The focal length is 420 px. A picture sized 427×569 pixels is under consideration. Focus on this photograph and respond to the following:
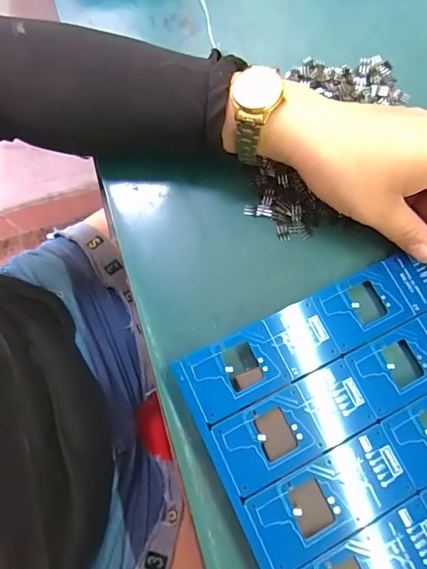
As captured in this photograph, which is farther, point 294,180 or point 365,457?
point 294,180

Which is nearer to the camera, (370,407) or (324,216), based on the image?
(370,407)

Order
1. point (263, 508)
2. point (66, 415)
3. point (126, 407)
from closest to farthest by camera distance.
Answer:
point (263, 508) → point (66, 415) → point (126, 407)

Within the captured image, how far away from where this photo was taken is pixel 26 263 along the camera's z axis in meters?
0.457

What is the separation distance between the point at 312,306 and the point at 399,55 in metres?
0.226

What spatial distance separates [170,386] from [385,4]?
0.332 meters

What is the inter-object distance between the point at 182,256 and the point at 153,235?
2.5 cm

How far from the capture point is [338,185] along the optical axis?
0.230 metres

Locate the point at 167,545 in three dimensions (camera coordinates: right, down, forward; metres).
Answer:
(-0.042, 0.231, 0.395)

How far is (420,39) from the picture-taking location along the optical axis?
12.78 inches

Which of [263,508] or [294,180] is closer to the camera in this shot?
[263,508]

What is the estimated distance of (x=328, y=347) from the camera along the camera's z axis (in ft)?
0.845

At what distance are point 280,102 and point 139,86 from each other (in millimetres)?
92

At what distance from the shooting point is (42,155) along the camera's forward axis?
82.6cm

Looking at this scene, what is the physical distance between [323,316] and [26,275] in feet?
1.055

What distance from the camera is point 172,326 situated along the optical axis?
288 mm

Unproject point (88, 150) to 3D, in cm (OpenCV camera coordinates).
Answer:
(-8.7, -9.4, 28.1)

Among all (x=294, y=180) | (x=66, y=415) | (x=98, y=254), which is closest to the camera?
(x=294, y=180)

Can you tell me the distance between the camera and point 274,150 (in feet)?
0.767

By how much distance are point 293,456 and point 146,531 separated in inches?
8.78

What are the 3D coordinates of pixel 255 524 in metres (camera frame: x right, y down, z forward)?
(0.021, 0.125, 0.233)

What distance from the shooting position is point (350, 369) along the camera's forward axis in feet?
0.839

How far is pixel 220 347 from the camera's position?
0.250m
